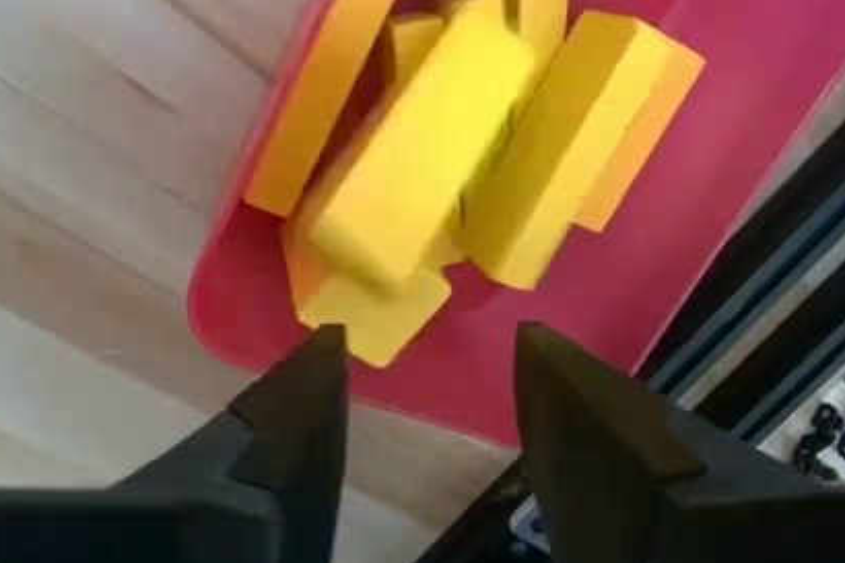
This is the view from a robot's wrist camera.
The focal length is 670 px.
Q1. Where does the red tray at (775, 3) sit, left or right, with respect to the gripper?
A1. Right.

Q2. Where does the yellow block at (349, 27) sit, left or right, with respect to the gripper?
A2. Left.

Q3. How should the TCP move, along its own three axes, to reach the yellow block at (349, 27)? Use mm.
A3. Left by 14 millimeters, up by 46 millimeters, forward by 91 millimeters.

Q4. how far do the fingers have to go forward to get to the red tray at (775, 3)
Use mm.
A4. About 108 millimeters.

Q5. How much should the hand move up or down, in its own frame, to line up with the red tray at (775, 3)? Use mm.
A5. Up by 52 millimeters.

